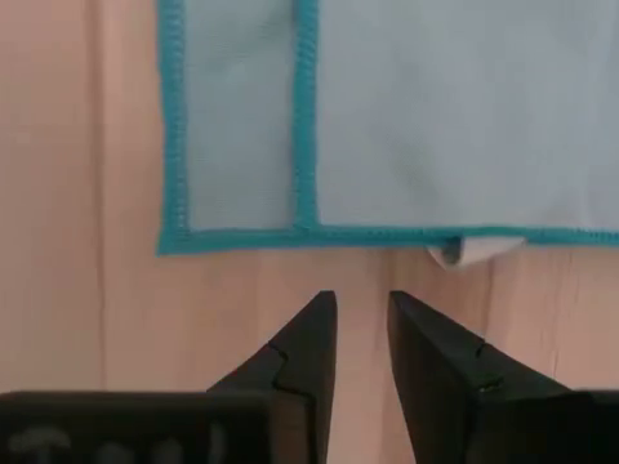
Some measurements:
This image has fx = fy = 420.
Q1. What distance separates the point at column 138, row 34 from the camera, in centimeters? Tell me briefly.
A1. Approximately 11.1 cm.

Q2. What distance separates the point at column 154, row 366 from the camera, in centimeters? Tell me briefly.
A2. Approximately 12.3 cm.

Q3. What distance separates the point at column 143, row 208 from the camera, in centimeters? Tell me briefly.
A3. Approximately 11.7 cm.

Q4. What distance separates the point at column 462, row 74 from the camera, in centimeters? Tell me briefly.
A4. Approximately 12.7 cm.

